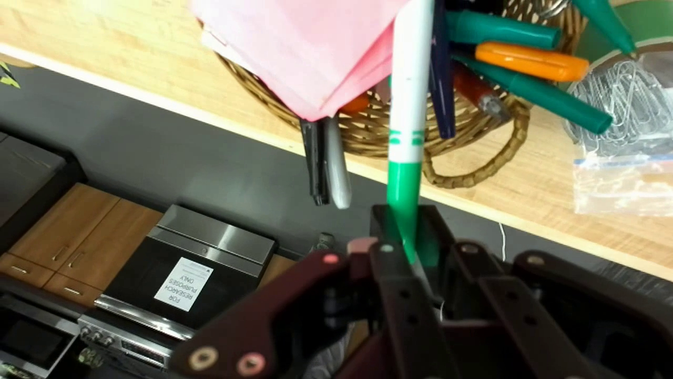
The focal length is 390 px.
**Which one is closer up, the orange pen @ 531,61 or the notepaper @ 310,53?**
The orange pen.

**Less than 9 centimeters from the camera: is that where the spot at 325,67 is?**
No.

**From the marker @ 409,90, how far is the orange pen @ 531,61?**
4.9 centimeters.

